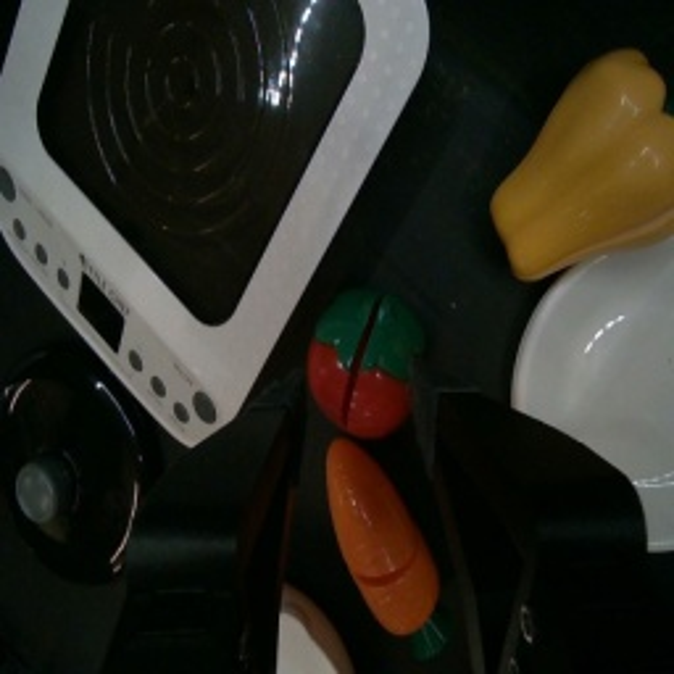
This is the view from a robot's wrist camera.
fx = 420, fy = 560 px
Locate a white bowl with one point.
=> <620, 356>
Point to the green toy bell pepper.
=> Not in view
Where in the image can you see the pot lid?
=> <53, 462>
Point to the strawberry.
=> <364, 364>
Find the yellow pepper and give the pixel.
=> <585, 164>
